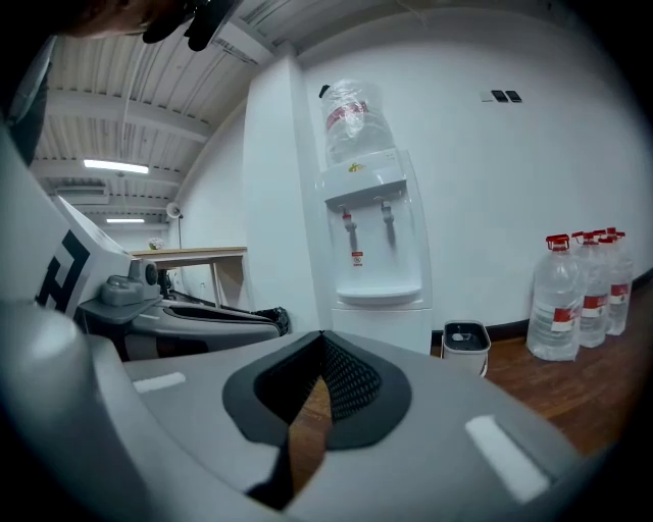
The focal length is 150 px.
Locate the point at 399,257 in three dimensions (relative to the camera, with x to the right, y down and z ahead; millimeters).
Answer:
(197, -1, 390)

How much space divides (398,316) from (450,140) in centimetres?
90.4

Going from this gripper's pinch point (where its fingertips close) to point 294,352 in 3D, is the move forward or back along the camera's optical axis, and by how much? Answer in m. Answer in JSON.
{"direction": "back", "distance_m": 0.031}

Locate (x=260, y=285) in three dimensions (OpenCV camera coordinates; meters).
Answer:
(-0.407, 0.175, 0.903)

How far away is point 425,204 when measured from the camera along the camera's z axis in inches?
25.36

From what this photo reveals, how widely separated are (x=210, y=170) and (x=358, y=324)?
2664 mm

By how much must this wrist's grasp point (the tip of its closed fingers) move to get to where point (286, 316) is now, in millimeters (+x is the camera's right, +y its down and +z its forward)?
(-204, 257, 659)

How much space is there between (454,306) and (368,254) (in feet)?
1.854

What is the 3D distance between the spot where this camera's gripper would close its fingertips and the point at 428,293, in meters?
0.354

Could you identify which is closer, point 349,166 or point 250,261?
point 349,166

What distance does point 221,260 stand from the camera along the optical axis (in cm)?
158.1

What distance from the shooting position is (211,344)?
7.0cm

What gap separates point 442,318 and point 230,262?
1822mm

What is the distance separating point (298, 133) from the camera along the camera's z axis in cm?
72.9

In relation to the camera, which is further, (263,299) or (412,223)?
(263,299)

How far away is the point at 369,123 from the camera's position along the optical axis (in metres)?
0.406

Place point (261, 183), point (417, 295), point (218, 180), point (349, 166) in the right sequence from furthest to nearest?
point (218, 180), point (261, 183), point (349, 166), point (417, 295)

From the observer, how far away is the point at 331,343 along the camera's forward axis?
0.299 ft

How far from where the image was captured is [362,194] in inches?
15.82

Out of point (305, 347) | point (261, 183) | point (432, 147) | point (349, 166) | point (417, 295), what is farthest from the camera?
point (261, 183)

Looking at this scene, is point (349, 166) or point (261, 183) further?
point (261, 183)

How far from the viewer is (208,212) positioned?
1.754m

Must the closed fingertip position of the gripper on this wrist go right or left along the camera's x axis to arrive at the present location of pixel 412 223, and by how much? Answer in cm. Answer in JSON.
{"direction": "right", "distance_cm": 22.7}

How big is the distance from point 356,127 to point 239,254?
4.174 feet

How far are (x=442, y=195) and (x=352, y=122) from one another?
1.724 ft

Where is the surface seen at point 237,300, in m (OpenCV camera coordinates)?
(-0.936, 0.446, 1.454)

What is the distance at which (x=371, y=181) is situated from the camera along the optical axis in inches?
14.86
